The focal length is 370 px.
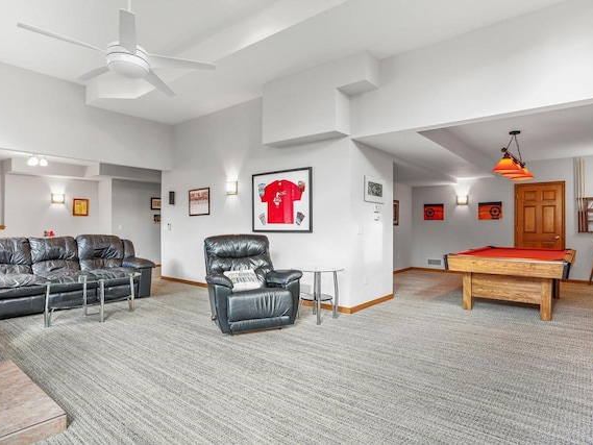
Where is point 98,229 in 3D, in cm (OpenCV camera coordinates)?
(-519, 19, 975)

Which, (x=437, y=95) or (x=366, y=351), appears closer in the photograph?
(x=366, y=351)

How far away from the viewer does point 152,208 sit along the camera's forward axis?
10.0m

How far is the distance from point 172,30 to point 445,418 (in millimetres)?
4660

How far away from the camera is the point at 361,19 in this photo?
3.58 meters

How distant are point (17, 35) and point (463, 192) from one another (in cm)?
872

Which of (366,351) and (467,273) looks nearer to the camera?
(366,351)

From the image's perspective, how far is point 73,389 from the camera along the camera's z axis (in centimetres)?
264

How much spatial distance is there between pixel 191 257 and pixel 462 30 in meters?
5.62

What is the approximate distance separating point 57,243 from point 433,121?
557 centimetres

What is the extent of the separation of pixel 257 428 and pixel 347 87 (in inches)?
149

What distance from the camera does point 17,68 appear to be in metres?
5.40

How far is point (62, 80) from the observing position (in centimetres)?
585

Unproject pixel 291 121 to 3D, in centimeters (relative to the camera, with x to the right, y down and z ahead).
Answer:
(-7, -136, 492)

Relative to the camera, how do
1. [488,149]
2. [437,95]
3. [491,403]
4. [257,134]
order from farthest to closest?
[488,149], [257,134], [437,95], [491,403]

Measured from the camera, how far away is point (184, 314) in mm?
4789

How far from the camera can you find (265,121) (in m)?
5.24

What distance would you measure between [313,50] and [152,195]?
7.22 metres

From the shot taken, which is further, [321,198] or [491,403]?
[321,198]

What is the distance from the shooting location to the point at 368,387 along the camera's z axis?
2.62 m

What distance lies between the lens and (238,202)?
246 inches

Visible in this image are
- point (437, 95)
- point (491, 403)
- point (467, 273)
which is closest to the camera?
point (491, 403)

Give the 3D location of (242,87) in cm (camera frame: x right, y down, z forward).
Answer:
(-80, -200, 542)
